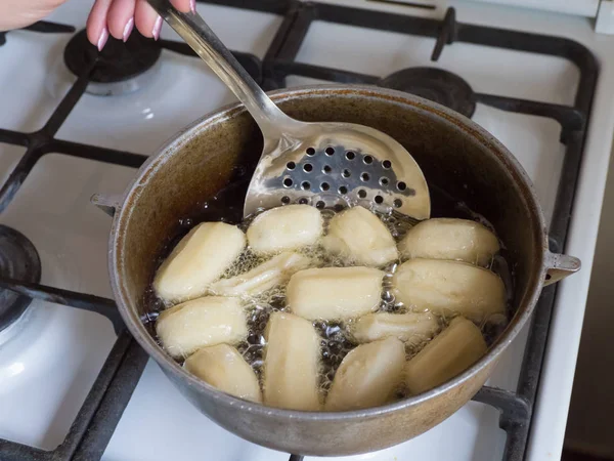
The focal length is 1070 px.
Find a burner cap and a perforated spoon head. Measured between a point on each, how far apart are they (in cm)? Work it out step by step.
Burner cap: pixel (113, 61), depth ≈ 79.1 cm
Perforated spoon head: pixel (338, 171), depth ≈ 68.0 cm
Difference in the image plane ≈ 18.6 cm
Depth difference = 79.1 − 68.0 = 11.1 cm
Total distance = √(difference in the image plane² + depth difference²) = √(18.6² + 11.1²) = 21.7 cm
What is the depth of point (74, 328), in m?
0.67
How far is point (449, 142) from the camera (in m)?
0.65
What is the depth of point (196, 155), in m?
0.65
